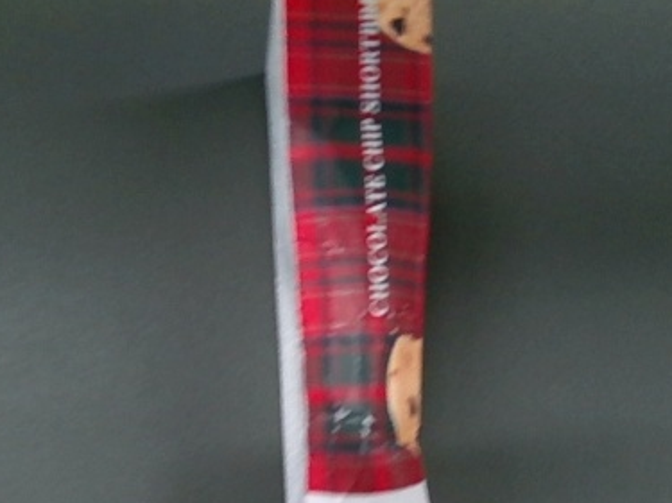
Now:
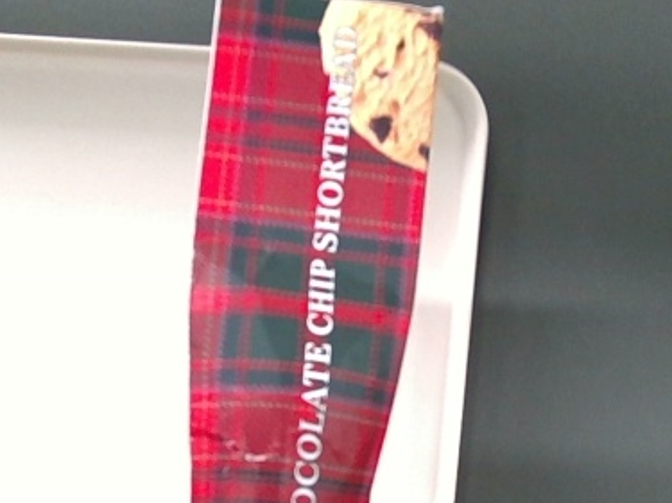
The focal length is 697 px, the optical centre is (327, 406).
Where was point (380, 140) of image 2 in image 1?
moved
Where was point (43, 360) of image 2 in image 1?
out of view
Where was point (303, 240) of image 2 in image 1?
moved
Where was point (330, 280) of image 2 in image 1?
moved
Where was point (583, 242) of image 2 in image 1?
[5, 272]
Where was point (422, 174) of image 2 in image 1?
moved
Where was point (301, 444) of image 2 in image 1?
moved
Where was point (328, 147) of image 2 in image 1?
moved
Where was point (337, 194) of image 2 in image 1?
moved
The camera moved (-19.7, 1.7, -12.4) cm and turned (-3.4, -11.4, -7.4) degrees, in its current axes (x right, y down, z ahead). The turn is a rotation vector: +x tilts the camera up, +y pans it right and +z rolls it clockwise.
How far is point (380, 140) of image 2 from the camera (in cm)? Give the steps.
Match in image 1: it moved, so can't triangulate
Depth ≈ 11.2 cm
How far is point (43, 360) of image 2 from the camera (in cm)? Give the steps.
Match in image 1: out of view, so can't triangulate
Depth ≈ 39.3 cm
